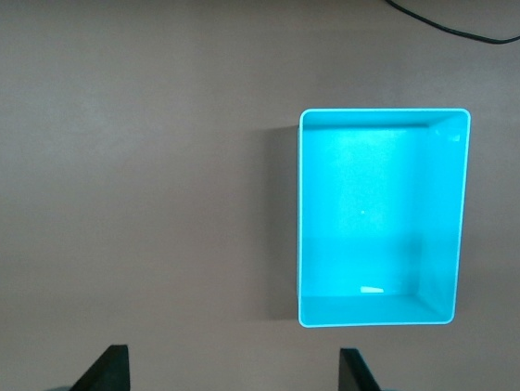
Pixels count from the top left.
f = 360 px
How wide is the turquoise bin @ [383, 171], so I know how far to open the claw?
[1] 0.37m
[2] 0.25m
2
